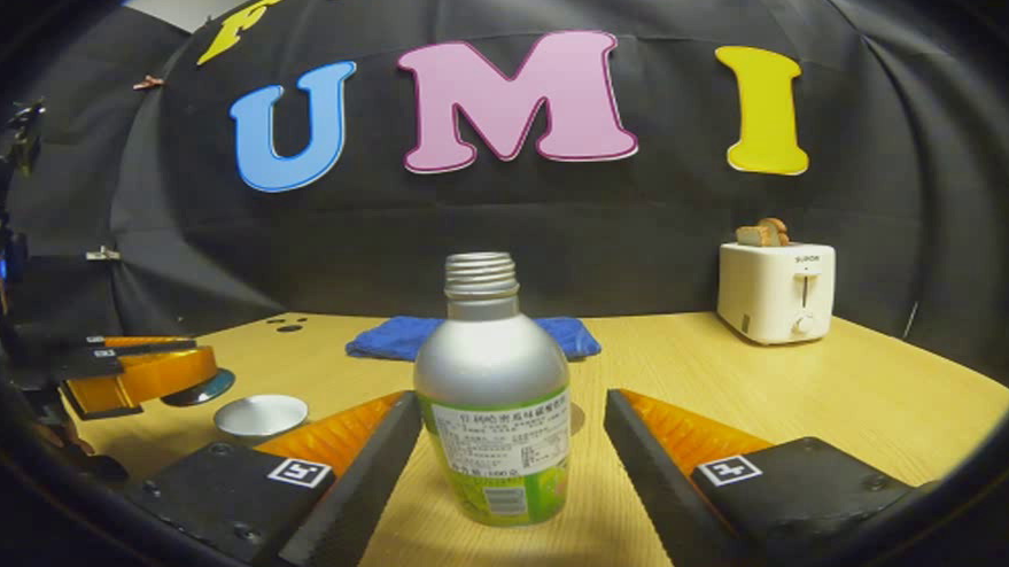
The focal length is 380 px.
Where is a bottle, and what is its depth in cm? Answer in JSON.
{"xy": [491, 377], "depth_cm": 14.1}
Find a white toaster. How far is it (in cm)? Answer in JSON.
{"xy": [777, 279], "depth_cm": 38.4}
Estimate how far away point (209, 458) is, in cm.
6.8
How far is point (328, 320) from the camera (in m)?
0.71
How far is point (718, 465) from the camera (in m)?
0.07
